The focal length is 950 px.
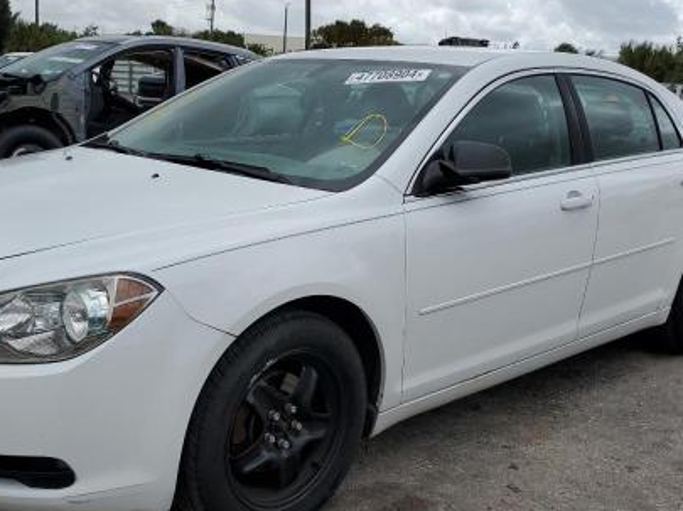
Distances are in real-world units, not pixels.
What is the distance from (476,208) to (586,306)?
94cm

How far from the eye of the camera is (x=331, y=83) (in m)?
3.85

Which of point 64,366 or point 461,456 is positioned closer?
point 64,366

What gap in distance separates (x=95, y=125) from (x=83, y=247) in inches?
257

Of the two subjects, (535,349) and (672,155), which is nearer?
(535,349)

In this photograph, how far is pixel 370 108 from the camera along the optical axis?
3612mm

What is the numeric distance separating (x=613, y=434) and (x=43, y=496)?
251 cm

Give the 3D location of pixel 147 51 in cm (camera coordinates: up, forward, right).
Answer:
(194, 897, -184)

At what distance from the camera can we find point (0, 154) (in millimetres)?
8274

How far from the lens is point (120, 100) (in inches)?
357

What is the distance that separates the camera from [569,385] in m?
4.63

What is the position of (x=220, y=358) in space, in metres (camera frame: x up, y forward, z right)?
(-0.29, 2.67, -0.34)

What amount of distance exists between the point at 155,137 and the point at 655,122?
96.2 inches

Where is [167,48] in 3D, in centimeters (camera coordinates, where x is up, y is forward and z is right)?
(196, 893, -164)

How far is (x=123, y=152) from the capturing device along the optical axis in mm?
3820

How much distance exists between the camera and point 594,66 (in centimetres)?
446

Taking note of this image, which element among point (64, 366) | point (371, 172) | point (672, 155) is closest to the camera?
point (64, 366)

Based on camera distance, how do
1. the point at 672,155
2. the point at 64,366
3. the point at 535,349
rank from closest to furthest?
1. the point at 64,366
2. the point at 535,349
3. the point at 672,155

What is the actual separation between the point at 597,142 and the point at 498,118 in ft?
2.32

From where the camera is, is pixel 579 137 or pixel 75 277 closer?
pixel 75 277

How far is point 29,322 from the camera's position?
8.03 feet

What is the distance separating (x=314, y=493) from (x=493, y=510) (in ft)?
2.20

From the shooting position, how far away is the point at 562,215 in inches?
152
